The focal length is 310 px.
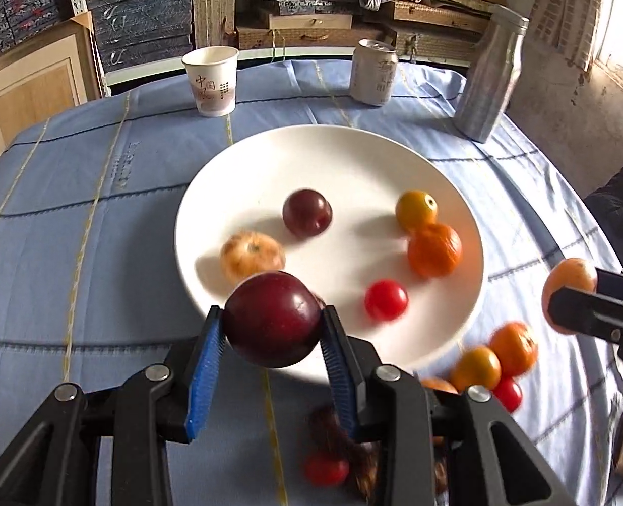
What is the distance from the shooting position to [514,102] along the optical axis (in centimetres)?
123.1

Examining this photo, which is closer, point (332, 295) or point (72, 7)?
point (332, 295)

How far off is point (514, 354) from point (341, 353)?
0.586 ft

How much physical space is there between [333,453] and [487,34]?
486 mm

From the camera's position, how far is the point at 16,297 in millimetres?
191

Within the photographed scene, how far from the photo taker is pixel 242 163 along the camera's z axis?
280 mm

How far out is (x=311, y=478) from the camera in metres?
0.151

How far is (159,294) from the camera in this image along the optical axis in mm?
224

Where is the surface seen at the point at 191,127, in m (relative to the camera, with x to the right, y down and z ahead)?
(-0.150, -0.161, 0.353)

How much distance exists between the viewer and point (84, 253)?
23.2 centimetres

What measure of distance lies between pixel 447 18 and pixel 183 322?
146.8 centimetres

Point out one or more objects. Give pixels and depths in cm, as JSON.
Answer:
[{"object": "larger wrinkled orange mandarin", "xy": [433, 249], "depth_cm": 22.0}, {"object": "pale speckled round fruit", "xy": [252, 254], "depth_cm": 20.5}, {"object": "small red tomato", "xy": [385, 301], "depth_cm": 20.3}, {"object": "wide white ceramic plate", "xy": [326, 159], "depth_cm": 31.2}, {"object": "small yellow-orange citrus", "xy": [416, 210], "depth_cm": 24.8}, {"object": "smaller dark plum", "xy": [307, 212], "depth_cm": 23.5}]

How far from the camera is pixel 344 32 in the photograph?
3.459ft

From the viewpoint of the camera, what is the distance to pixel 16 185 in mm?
265

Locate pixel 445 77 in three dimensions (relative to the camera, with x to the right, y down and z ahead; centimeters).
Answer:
(27.6, -33.6, 49.9)

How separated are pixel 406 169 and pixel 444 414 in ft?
0.892

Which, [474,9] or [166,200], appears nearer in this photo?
[166,200]
